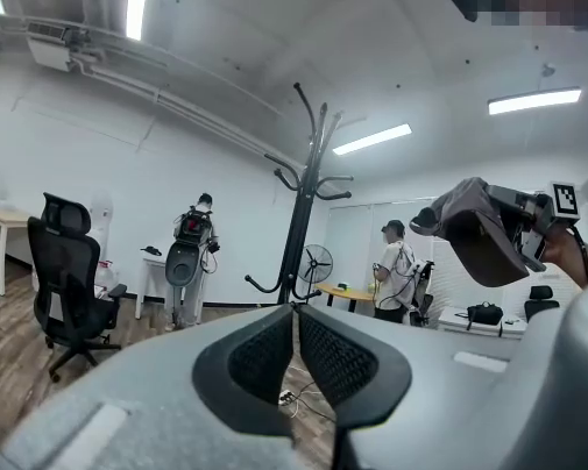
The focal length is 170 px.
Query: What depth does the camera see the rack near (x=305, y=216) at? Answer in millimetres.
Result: About 556 mm.
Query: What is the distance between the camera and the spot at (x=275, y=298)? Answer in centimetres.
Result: About 353.0 cm.
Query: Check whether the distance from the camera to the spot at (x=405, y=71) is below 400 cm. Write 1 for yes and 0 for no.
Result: 1
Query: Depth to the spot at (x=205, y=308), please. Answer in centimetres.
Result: About 262.5 cm.
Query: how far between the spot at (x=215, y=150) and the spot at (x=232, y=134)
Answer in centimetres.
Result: About 46.1 cm.
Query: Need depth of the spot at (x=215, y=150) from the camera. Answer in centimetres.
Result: About 273.7 cm.
